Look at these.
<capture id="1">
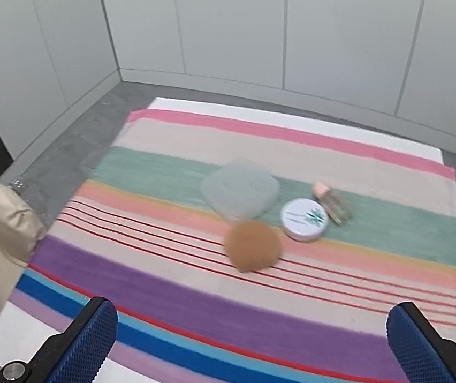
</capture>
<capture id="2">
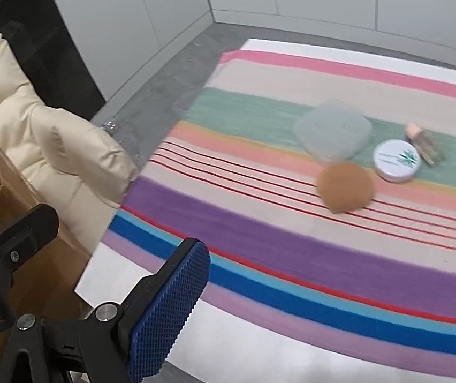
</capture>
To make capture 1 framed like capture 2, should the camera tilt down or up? Down.
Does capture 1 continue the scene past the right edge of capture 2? Yes.
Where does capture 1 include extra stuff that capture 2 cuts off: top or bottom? Top.
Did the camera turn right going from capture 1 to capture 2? No.
